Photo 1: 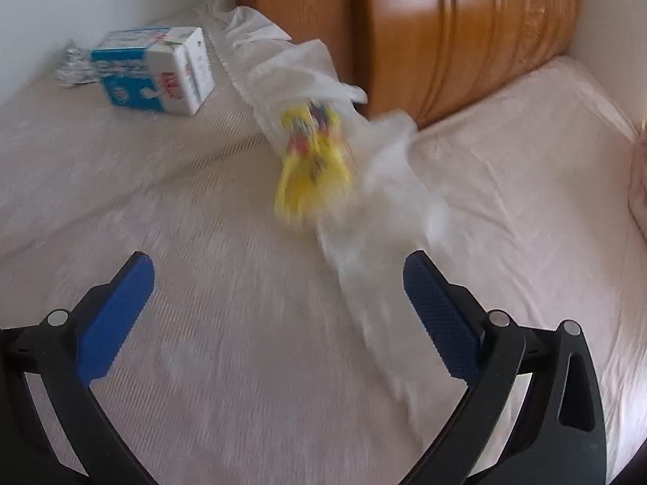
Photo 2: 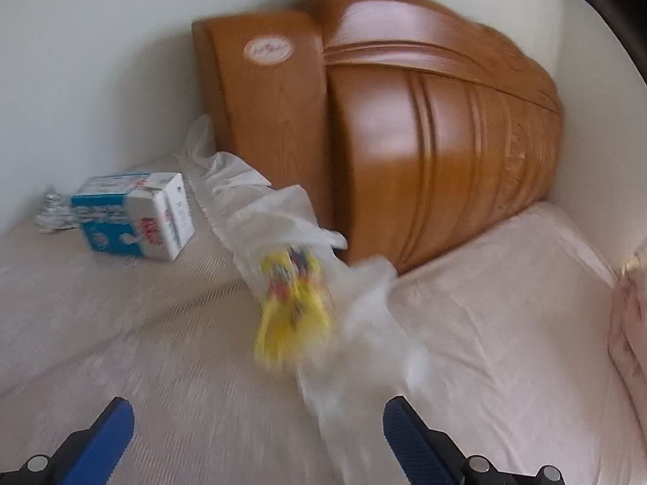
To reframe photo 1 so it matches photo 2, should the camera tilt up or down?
Up.

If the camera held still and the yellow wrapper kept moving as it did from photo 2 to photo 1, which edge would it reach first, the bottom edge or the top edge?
The top edge.

